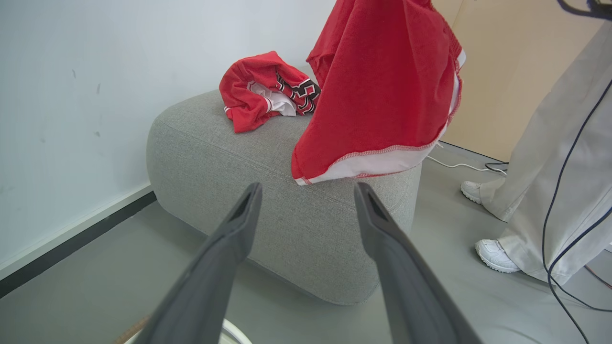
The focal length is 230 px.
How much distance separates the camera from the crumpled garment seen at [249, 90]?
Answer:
Looks like 42 cm.
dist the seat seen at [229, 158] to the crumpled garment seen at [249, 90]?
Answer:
The distance is about 13 cm.
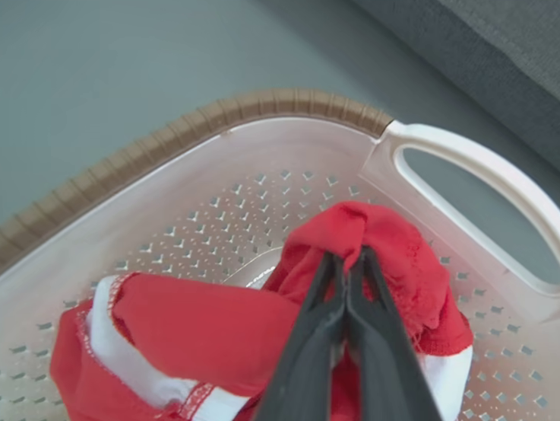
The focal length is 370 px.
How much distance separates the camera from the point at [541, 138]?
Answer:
Looks like 26 cm.
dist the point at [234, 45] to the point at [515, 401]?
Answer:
The distance is about 34 cm.
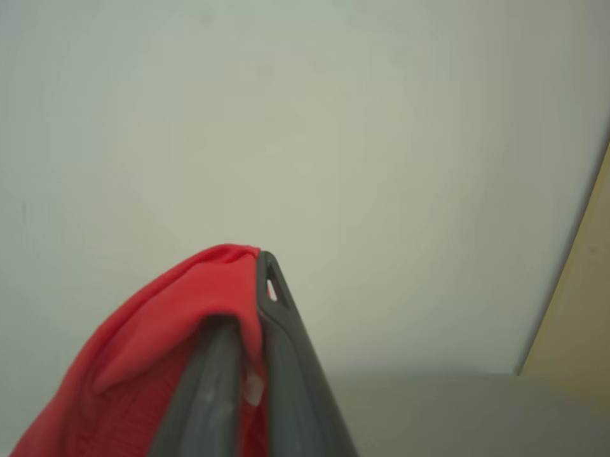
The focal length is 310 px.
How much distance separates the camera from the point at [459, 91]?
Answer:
Looks like 68 cm.
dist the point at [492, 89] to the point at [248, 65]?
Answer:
The distance is about 51 cm.
